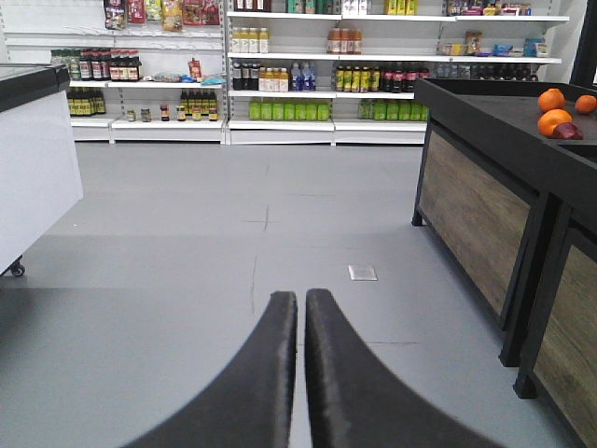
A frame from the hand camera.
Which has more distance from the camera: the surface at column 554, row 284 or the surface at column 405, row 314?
The surface at column 405, row 314.

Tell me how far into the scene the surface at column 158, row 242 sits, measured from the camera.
~2.25 metres.

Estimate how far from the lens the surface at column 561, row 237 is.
~1.16 metres.

